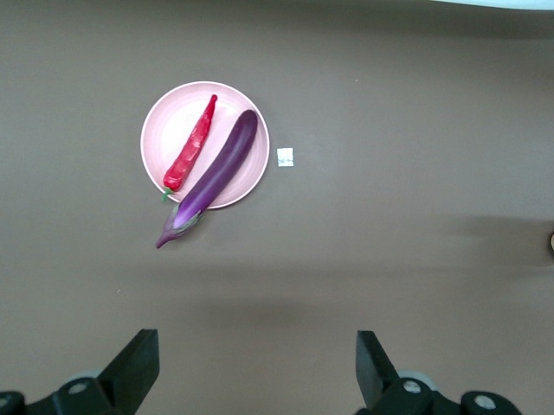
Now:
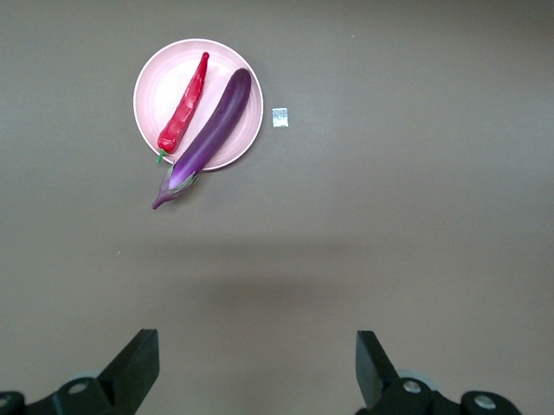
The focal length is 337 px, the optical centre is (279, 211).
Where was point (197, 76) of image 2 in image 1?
[205, 117]
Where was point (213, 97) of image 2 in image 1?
[220, 137]
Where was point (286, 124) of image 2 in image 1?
[291, 163]
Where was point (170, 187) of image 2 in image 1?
[174, 226]
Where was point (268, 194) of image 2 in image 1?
[273, 233]
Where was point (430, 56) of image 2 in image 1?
[431, 100]
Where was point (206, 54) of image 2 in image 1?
[214, 96]
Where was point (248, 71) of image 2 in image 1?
[254, 112]
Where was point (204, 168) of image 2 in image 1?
[209, 206]
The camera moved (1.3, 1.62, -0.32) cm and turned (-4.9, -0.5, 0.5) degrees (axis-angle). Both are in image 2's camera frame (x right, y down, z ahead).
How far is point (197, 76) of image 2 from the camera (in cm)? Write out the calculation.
Same point in image 1: (205, 117)
Lens distortion: small
With the camera's turn undone = (205, 117) rotated by (4.9, 0.5, -0.5) degrees = (205, 86)
Shift in y = 86 - 76 = 10 px
Pixels from centre = 86 - 211 = -125 px
Depth = (focal length * move down - pixels from centre * move ahead) / shift = (337 * 1.62 - (-125) * (-0.32)) / 10 = (545.94 - 40) / 10 = 505.94 / 10 = 50.6 cm
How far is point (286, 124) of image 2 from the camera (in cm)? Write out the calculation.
Same point in image 1: (291, 163)
Lens distortion: small
With the camera's turn undone = (291, 163) rotated by (4.9, 0.5, -0.5) degrees = (294, 133)
Shift in y = 133 - 124 = 9 px, too small to triangulate
Depth ~ 54.8 cm
